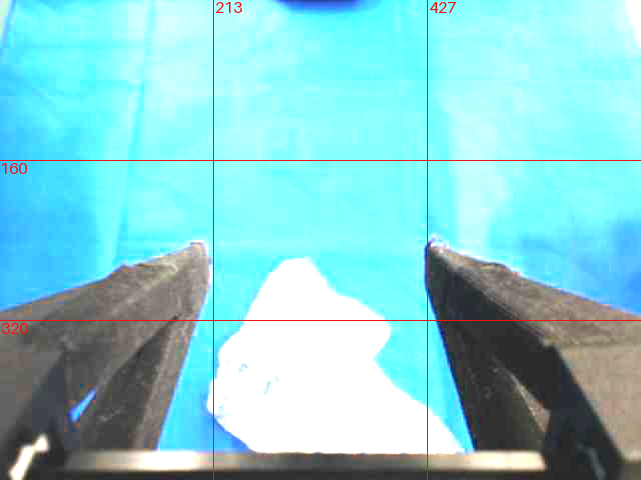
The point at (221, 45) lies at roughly 26.7 inches from the camera.
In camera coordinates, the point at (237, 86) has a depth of 25.7 inches.
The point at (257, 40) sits 26.7 inches from the camera.
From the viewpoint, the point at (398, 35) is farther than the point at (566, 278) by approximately 5.3 inches.
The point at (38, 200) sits 23.4 inches from the camera.
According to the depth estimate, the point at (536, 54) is 26.3 inches from the camera.
